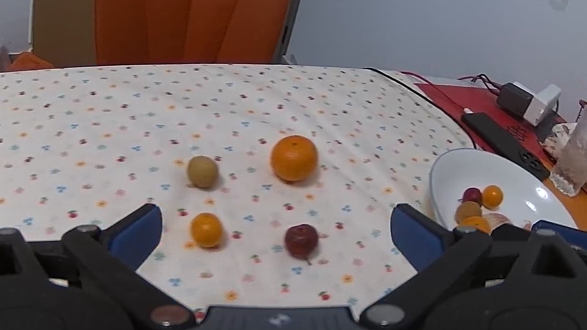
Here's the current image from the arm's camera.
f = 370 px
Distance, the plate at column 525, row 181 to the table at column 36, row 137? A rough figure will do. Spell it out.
fifty-four centimetres

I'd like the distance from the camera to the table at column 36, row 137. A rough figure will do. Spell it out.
thirty centimetres

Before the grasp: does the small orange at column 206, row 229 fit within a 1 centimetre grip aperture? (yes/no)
no

